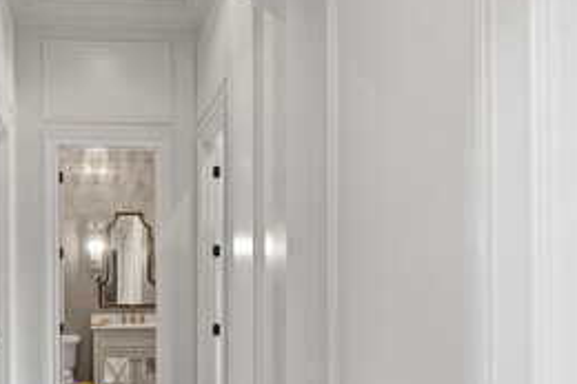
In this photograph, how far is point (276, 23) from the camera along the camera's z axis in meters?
2.85

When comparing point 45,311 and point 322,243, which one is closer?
point 322,243

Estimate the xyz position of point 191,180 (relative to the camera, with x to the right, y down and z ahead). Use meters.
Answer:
(-0.71, -0.08, 5.33)

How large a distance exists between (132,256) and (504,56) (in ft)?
19.4

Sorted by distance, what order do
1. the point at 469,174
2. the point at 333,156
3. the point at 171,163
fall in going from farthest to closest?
the point at 171,163
the point at 333,156
the point at 469,174

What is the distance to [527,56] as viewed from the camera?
1495mm

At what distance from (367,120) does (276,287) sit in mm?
759

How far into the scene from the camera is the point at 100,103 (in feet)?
17.0

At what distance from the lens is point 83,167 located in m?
7.11

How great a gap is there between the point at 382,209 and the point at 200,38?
3.55 metres

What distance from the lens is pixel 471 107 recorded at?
168 cm

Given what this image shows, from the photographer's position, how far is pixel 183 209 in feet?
17.3

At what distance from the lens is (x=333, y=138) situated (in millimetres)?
2491

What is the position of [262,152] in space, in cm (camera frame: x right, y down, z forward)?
(-11, -15, 299)

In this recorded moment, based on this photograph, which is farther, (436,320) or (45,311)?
(45,311)

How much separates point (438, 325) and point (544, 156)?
501 millimetres

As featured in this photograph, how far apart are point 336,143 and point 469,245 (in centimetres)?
90

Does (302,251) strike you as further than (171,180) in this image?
No

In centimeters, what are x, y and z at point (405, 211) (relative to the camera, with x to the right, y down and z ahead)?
(29, 6, 197)

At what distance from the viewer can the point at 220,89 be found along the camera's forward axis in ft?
14.8

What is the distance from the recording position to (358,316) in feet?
7.34

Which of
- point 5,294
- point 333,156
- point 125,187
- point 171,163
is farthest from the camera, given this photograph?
point 125,187

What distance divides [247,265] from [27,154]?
2.17 meters
